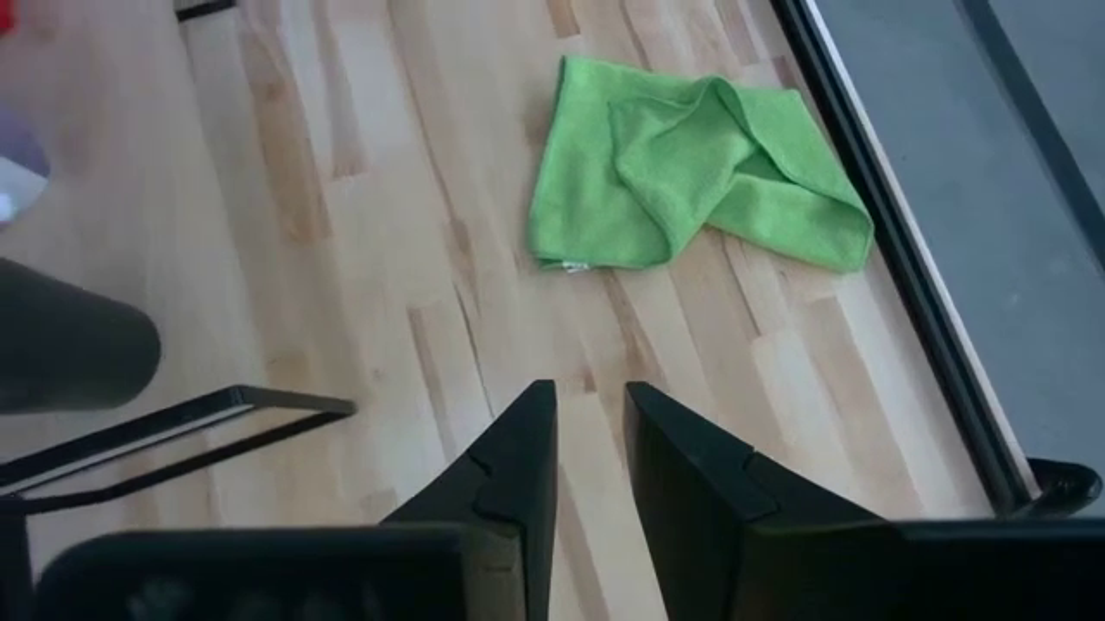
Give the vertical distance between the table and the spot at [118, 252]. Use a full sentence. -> Relative to the table, the height of the spot at [118, 252] is 14.8 cm.
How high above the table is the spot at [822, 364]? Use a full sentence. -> Relative to the table, the height of the spot at [822, 364] is 0.0 cm.
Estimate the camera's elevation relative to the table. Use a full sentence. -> The lens's height over the table is 46.0 cm.
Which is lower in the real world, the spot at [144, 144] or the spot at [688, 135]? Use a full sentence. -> The one that's lower is the spot at [688, 135].
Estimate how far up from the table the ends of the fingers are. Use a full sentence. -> To bring its tips level with the table, the hand must descend 34.9 cm.
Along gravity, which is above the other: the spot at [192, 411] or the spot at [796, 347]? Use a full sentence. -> Of the spot at [192, 411] and the spot at [796, 347], the spot at [192, 411] is higher.
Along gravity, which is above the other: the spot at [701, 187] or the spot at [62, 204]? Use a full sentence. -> The one that's higher is the spot at [62, 204].
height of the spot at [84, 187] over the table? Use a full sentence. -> Relative to the table, the height of the spot at [84, 187] is 14.8 cm.
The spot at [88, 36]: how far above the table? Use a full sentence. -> The spot at [88, 36] is 14.7 cm above the table.
